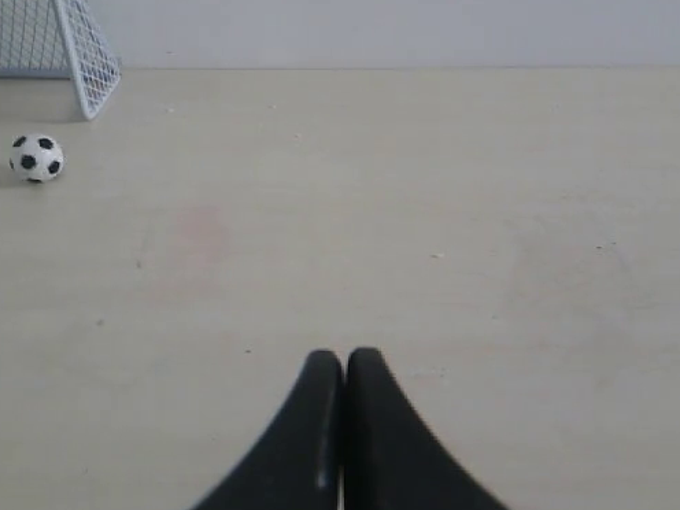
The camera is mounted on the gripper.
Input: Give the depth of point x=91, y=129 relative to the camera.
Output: 56.6 centimeters.
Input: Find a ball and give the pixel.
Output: x=37, y=156
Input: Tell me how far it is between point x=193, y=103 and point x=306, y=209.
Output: 20.8 centimeters.
